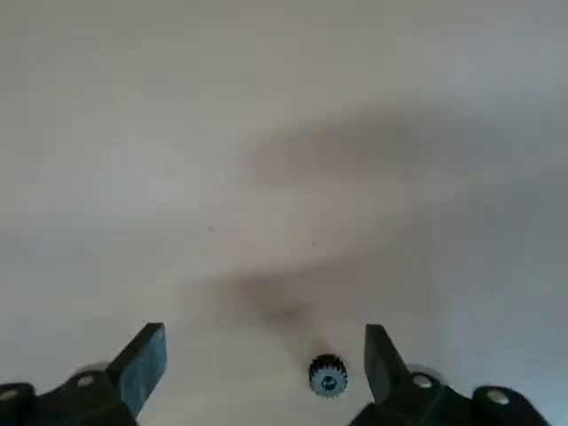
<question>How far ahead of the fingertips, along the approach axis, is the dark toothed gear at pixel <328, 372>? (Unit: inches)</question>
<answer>1.0</answer>
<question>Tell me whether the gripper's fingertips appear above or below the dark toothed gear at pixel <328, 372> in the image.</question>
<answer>above</answer>
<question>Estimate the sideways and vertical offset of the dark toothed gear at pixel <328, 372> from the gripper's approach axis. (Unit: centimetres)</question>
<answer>right: 3.1, down: 3.7</answer>
